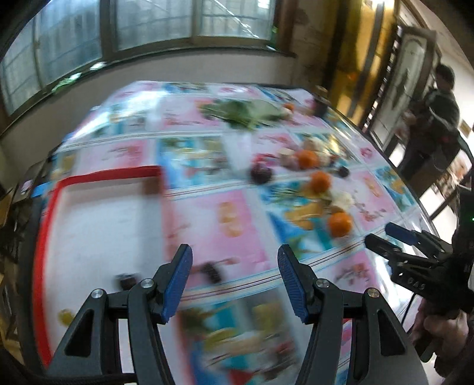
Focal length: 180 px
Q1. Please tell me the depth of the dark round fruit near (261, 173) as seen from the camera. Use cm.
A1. 26.2 cm

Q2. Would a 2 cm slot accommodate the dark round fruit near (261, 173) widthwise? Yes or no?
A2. no

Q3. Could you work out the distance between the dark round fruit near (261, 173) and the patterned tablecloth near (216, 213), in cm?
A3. 8.8 cm

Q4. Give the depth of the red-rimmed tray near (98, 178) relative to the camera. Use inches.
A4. 8.5 in

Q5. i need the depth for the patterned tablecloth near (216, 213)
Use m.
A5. 0.233 m

